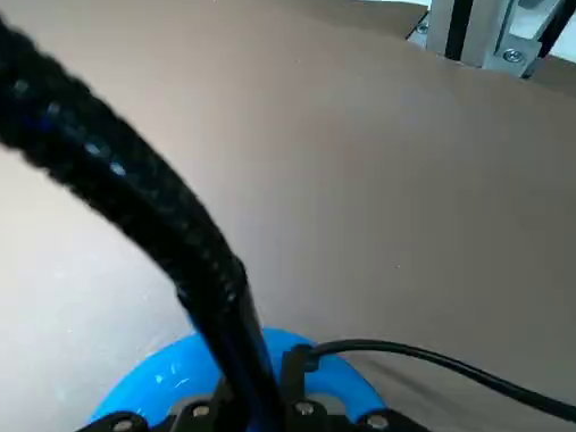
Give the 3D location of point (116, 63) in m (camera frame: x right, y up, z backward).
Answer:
(-0.120, 0.107, -0.307)

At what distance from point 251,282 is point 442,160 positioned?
0.114 m

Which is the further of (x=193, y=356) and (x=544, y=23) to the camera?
(x=544, y=23)

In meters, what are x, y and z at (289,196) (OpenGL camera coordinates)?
(0.001, 0.010, -0.225)

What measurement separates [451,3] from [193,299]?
22.8 centimetres

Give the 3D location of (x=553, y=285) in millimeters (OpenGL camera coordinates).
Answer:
(111, -29, -181)

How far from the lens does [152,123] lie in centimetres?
26.9

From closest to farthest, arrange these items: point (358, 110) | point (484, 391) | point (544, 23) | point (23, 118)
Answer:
point (23, 118), point (484, 391), point (358, 110), point (544, 23)

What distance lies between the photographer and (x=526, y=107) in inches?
9.20

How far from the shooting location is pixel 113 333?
0.197 m

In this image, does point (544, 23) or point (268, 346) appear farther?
point (544, 23)

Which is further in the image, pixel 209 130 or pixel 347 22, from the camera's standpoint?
pixel 347 22

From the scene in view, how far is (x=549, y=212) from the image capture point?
0.199 m

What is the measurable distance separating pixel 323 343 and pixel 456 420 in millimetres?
55

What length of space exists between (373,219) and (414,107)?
7.8 centimetres

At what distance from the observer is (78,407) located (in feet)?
0.595

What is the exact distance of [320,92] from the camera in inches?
10.33

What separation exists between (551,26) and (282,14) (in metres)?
0.177

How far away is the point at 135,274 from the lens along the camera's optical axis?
0.696 ft

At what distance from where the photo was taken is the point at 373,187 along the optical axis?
0.723ft

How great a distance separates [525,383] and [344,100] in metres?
0.170

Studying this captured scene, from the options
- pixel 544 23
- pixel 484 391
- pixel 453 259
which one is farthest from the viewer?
pixel 544 23

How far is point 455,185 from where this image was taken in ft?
0.702
